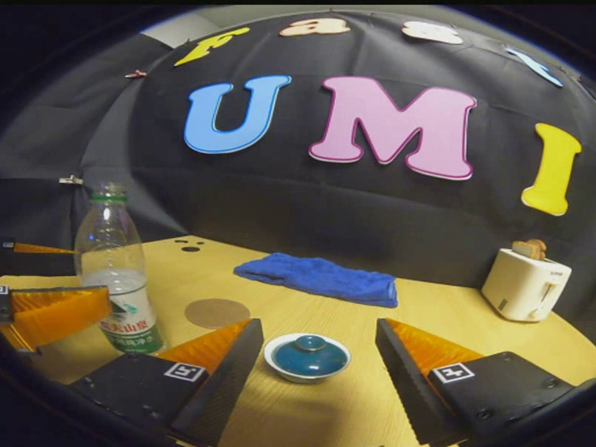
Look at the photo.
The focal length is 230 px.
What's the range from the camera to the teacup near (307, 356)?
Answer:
about 15.9 centimeters
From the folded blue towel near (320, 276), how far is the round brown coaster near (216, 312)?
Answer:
about 25.0 centimeters
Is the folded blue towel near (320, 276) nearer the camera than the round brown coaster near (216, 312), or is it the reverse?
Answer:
the round brown coaster
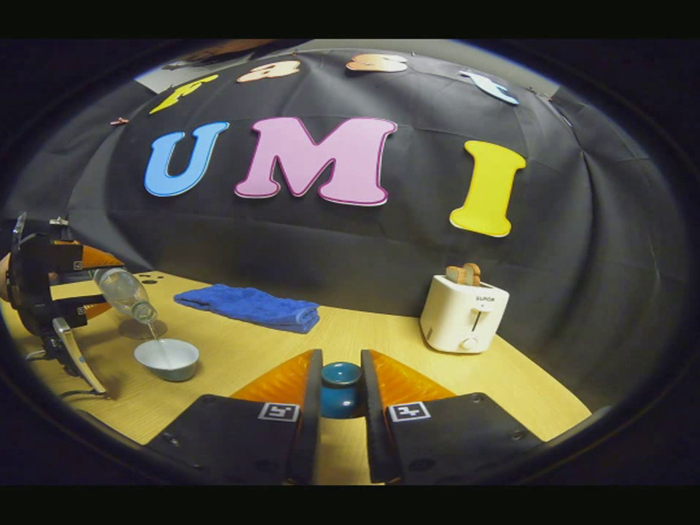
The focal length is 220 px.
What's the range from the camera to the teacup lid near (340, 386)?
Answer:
about 10.3 centimeters
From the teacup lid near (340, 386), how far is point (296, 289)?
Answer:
about 45.4 centimeters
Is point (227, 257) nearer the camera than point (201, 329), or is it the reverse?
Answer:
point (201, 329)
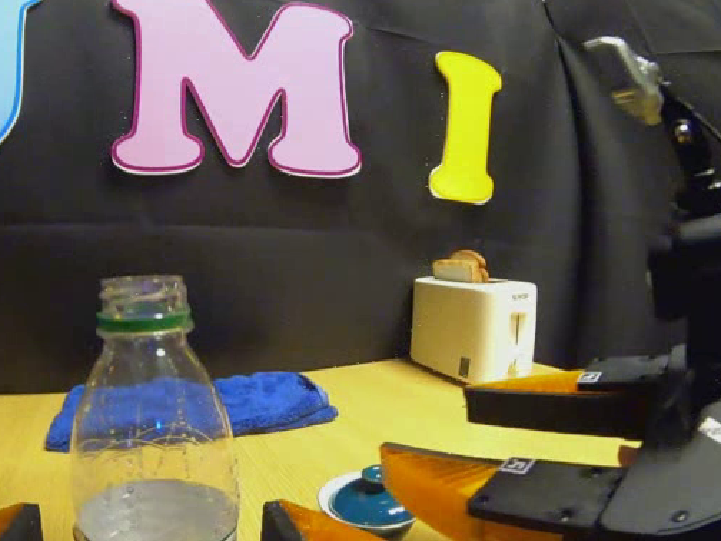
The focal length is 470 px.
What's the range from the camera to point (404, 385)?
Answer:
about 68.0 centimeters
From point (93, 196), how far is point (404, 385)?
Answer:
about 52.1 centimeters
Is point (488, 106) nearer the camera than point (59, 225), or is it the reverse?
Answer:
point (59, 225)
